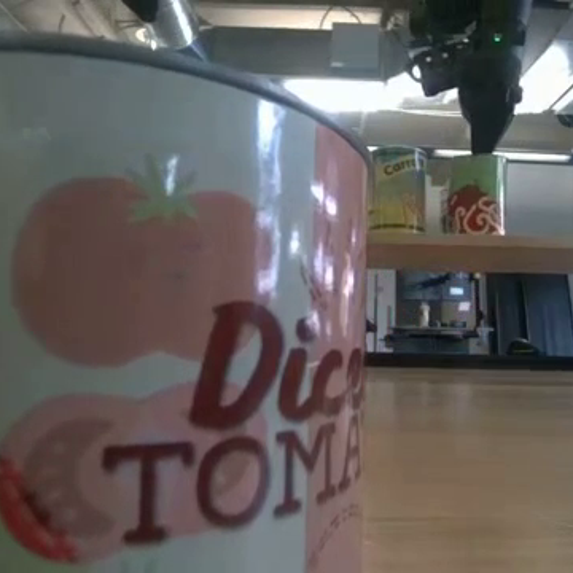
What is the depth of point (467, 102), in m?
0.560
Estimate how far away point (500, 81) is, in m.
0.541
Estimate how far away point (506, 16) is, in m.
0.546
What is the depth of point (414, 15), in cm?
60.4
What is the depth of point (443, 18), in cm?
59.0
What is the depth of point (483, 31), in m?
0.558
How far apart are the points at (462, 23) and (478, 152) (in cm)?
15.8
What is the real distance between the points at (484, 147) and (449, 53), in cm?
10.7
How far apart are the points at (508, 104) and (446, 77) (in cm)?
8.2
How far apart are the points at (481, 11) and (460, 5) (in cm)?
2.8
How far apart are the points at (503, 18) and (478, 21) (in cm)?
2.9
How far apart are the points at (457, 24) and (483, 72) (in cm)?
13.4
